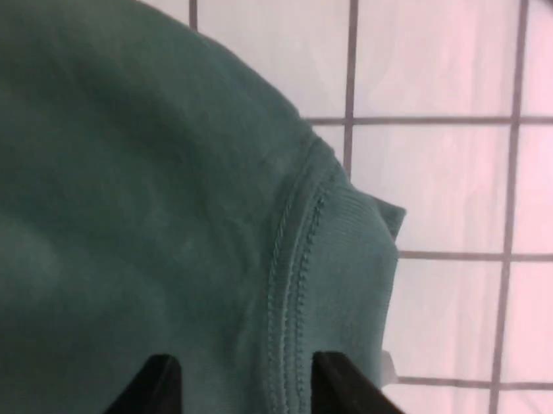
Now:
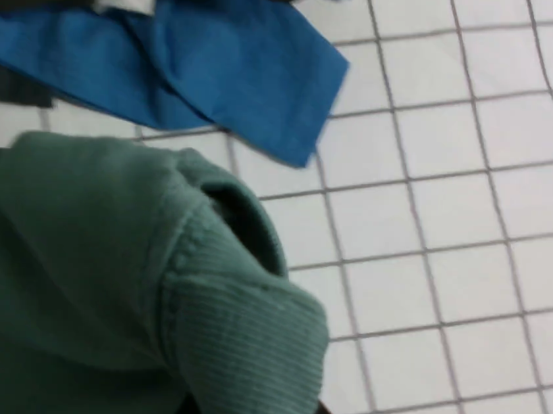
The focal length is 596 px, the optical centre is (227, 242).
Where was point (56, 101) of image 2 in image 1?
out of view
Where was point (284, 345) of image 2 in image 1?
moved
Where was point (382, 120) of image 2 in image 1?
out of view
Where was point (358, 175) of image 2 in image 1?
out of view
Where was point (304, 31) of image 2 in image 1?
out of view
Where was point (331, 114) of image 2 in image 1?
out of view
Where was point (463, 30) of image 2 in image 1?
out of view
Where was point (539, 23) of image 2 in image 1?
out of view
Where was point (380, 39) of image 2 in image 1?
out of view
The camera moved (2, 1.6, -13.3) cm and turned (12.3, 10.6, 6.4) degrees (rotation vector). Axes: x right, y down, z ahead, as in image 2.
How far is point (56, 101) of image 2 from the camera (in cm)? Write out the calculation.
Match in image 1: out of view, so can't triangulate
Depth ≈ 30.6 cm
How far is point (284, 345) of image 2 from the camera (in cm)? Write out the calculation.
Match in image 1: it moved, so can't triangulate
Depth ≈ 9.4 cm
